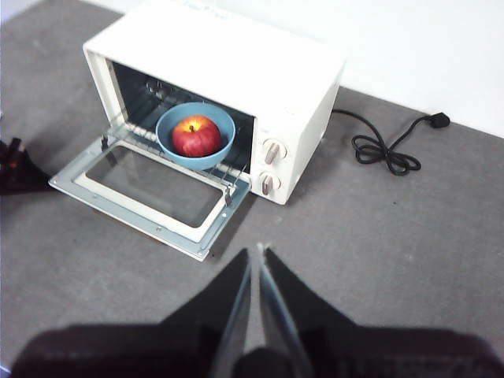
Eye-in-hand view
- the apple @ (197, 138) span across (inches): 3
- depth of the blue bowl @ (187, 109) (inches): 22
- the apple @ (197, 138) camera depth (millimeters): 517
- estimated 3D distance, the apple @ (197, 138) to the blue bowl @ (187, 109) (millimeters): 69
